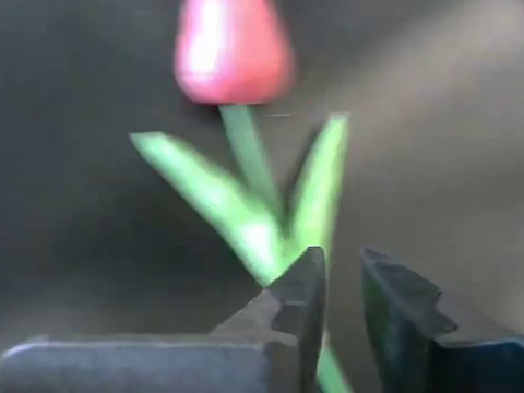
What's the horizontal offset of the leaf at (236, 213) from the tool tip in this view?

left by 4.2 centimeters

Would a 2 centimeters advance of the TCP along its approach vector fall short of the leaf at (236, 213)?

yes

